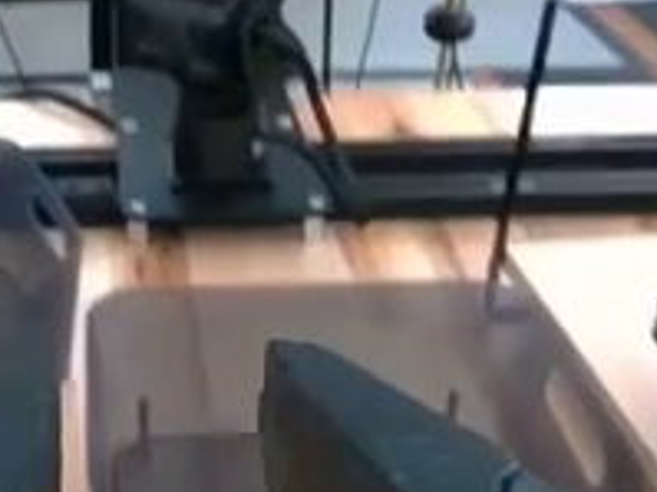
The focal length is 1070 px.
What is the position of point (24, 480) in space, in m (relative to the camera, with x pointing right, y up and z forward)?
(-0.021, -0.016, 0.072)

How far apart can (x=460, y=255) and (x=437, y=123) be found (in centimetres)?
17.3

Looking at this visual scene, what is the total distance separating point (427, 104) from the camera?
835mm

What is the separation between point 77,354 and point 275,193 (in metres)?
0.184

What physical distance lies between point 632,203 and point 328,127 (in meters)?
0.192

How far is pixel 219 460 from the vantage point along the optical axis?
498 mm

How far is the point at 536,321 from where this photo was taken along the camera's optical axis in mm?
565

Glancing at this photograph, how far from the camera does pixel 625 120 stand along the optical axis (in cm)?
83.8

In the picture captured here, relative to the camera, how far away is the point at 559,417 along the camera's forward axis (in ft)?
1.741

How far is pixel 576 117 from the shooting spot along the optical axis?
83.9 cm

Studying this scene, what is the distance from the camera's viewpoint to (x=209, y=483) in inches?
19.09

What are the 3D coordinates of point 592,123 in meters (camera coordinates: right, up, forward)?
(0.182, 0.089, 0.827)

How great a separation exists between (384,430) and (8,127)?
0.694 metres

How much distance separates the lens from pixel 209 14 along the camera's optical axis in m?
0.583

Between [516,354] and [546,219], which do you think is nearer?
[516,354]

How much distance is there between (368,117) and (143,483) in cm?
40.1

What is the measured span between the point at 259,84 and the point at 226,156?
0.166ft

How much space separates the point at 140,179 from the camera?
2.180 feet

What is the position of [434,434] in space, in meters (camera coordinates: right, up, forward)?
(0.007, -0.014, 0.087)
